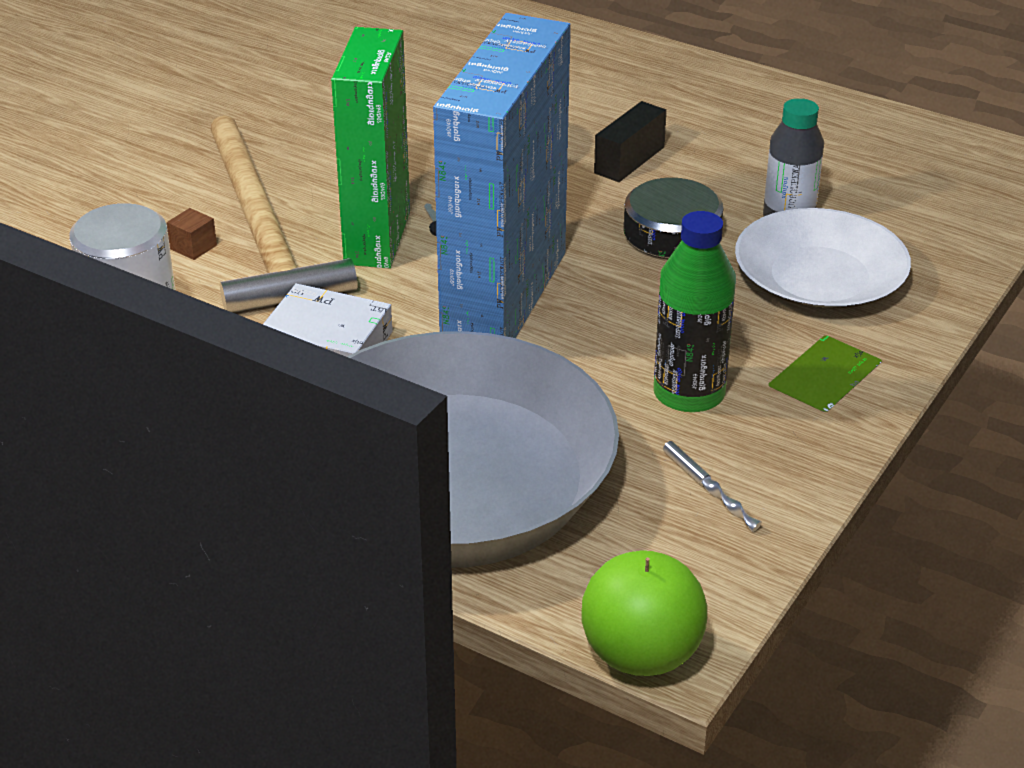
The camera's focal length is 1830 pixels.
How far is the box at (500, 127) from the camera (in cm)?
144.3
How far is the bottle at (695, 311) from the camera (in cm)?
136.0
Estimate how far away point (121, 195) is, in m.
1.651
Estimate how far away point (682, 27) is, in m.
3.329
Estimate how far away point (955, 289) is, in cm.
153.7
